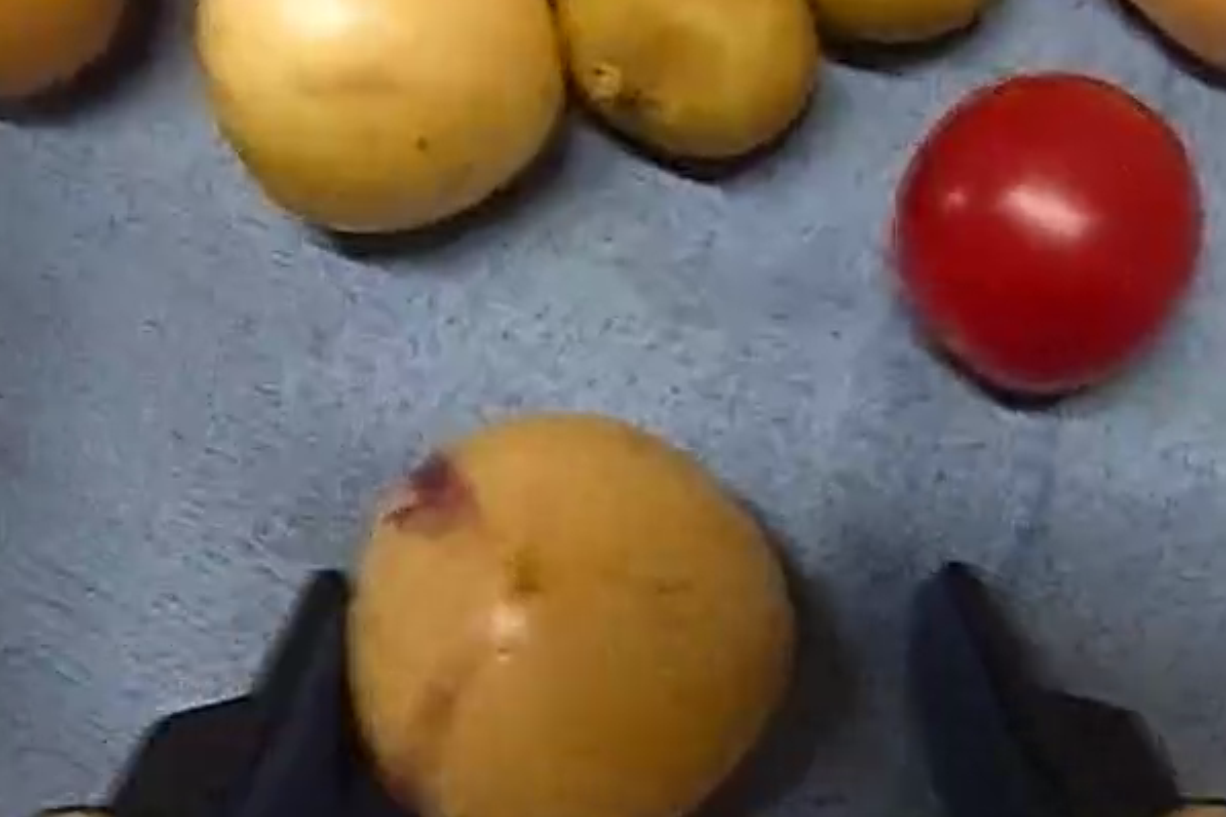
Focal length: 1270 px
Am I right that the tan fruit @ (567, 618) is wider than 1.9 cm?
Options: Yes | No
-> Yes
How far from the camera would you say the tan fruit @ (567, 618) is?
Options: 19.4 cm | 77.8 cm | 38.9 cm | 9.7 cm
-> 9.7 cm
